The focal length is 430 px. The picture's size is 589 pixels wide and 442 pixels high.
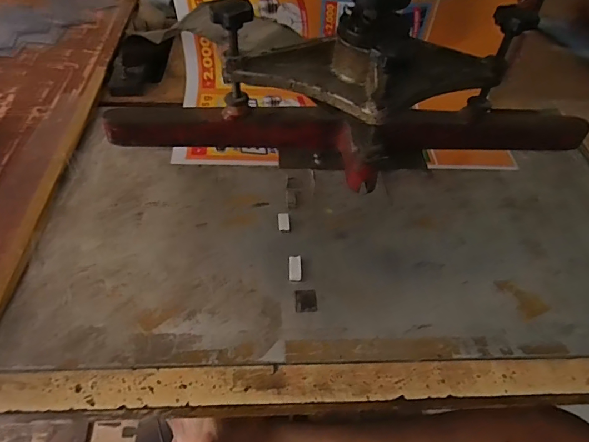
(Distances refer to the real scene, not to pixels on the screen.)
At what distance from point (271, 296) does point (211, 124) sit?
18.4 centimetres

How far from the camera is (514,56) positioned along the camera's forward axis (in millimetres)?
741

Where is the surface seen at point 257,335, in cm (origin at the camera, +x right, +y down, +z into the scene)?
(-3.6, 11.0, 41.3)

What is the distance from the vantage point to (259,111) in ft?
1.41

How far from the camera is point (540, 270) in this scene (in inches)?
19.06

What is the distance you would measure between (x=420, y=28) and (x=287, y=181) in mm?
301

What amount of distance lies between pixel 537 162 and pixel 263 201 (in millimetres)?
397

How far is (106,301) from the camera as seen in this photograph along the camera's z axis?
0.43 meters

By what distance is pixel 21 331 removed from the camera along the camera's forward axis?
0.40 meters

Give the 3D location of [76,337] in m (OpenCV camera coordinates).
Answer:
(-0.204, 0.109, 0.402)

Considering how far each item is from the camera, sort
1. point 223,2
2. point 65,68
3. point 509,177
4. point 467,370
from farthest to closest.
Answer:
point 65,68 > point 509,177 > point 467,370 > point 223,2

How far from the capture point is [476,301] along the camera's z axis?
456 millimetres

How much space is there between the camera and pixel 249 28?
458 millimetres

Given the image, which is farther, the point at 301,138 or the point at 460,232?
the point at 460,232

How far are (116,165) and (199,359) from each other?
11.84 inches

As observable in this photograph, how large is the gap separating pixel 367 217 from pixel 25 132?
0.47m

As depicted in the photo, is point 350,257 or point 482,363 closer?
point 482,363

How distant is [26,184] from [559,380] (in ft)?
2.02

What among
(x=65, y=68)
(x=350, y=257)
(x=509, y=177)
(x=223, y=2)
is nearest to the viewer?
(x=223, y=2)

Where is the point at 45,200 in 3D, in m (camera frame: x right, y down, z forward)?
(-0.294, -0.025, 0.507)

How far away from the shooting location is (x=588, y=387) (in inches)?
16.01

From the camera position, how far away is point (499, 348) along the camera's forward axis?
42.0 cm

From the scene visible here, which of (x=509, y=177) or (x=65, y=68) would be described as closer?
(x=509, y=177)
